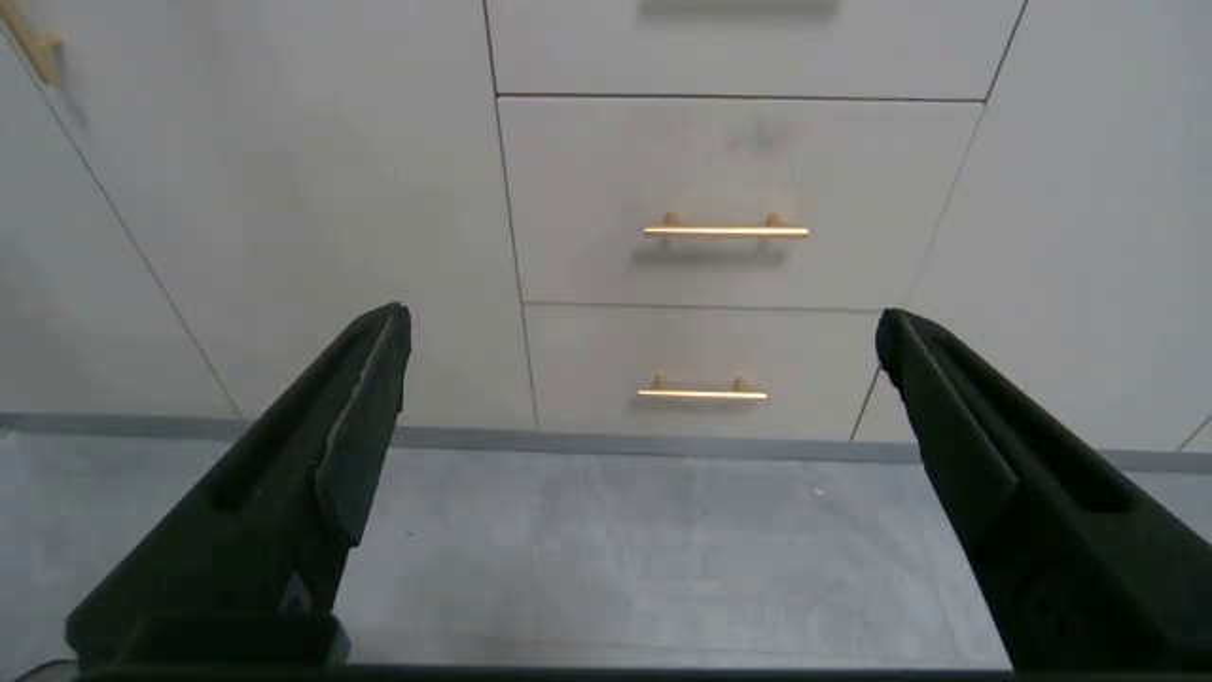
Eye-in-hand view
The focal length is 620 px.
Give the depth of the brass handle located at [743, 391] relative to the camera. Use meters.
0.681 meters
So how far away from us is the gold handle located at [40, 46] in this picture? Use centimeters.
45.4 centimeters
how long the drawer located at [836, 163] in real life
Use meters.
0.368 meters
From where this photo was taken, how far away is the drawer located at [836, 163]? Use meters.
0.501 meters
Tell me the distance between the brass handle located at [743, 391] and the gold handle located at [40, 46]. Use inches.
26.4 inches
